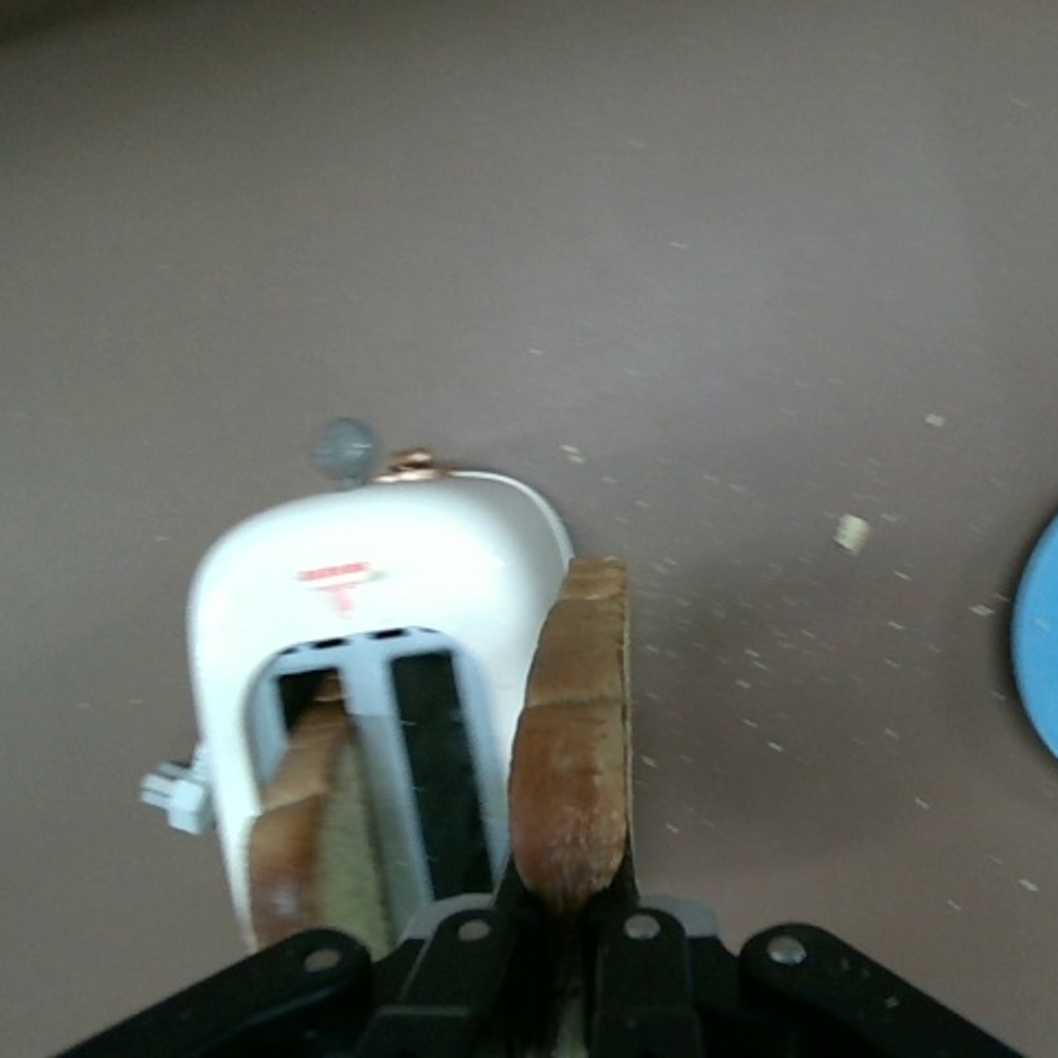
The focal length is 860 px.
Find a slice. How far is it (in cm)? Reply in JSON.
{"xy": [574, 748], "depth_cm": 14.0}
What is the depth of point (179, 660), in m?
0.461
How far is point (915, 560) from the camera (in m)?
0.464
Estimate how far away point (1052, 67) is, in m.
0.444
